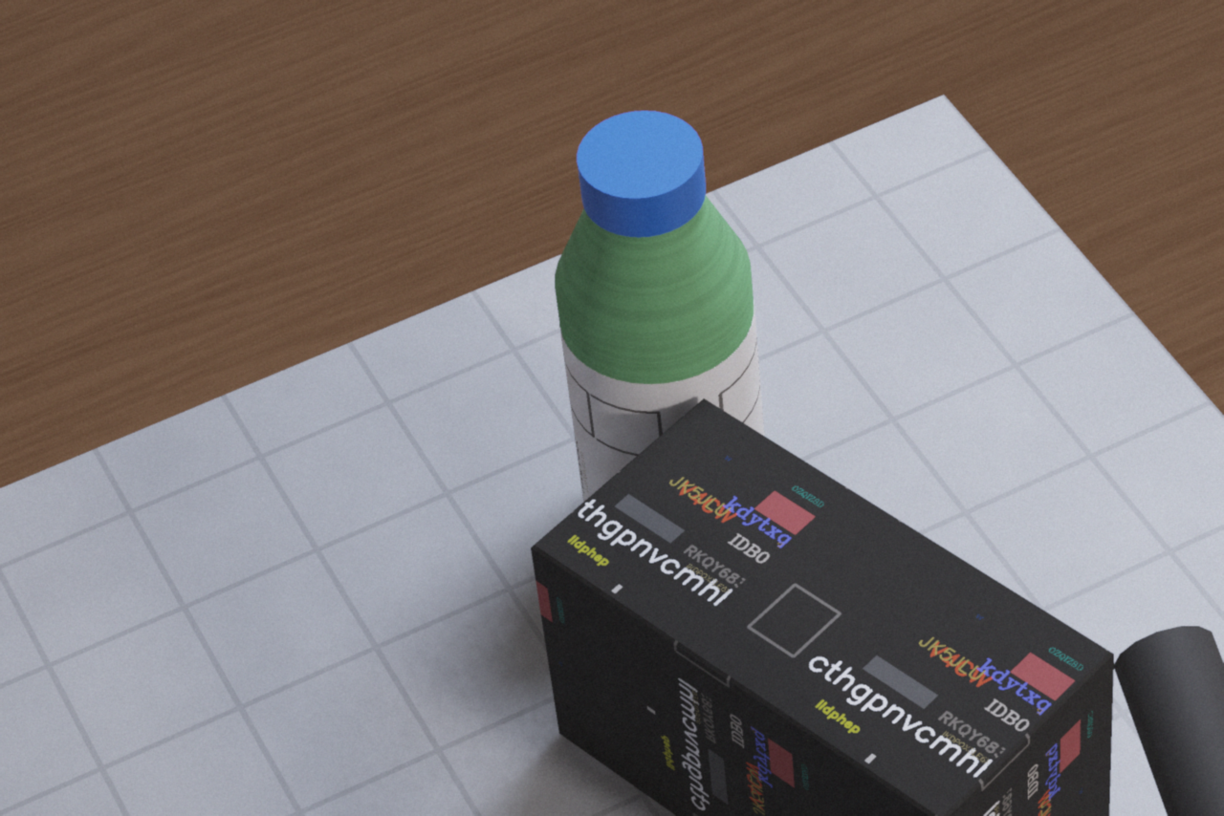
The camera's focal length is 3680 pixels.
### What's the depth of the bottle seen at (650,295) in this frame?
88.4 cm

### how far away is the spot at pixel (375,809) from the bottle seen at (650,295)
14.9 cm

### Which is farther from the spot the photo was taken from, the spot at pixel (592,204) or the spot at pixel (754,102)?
the spot at pixel (754,102)

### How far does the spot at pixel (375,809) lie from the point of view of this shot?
91.9 cm

